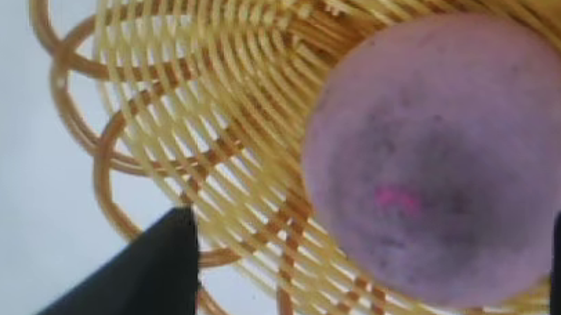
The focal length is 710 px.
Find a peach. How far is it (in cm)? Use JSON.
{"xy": [451, 154], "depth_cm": 12.6}
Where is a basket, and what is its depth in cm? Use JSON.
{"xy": [210, 8], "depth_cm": 17.2}
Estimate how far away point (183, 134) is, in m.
0.172
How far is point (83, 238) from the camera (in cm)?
22.2
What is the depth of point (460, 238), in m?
0.128
